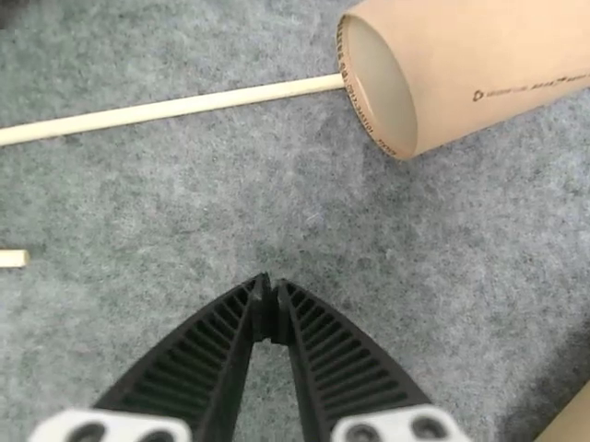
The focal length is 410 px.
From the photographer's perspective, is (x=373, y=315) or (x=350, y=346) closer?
(x=350, y=346)

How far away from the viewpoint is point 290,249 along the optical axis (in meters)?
0.15

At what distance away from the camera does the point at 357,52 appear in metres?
0.15

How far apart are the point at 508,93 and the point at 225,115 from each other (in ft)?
0.32

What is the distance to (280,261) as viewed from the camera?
0.499 ft

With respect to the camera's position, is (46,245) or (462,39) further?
(46,245)

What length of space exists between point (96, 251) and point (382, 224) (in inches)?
4.07

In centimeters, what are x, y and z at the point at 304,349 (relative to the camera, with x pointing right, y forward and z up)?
(0.0, 9.9, -3.1)

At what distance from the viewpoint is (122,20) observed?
159mm

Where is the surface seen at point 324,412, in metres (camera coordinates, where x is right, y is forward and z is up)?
(0.004, 0.079, -0.036)

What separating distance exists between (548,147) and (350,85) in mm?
93

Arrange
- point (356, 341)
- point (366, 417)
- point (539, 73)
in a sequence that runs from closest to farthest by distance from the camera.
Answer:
point (366, 417)
point (356, 341)
point (539, 73)

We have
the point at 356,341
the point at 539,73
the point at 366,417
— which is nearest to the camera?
the point at 366,417

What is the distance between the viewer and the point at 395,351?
0.15 meters

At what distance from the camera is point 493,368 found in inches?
6.28

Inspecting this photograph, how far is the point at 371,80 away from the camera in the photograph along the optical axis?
15.0 centimetres

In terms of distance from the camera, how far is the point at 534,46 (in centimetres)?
11.8

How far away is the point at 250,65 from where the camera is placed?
0.17 meters

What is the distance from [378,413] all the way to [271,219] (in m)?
0.09

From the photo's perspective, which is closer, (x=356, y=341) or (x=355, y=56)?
(x=356, y=341)

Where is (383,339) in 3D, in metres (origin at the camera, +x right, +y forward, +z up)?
(0.029, 0.154, -0.044)

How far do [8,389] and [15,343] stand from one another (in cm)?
1.4

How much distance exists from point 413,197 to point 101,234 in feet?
0.38
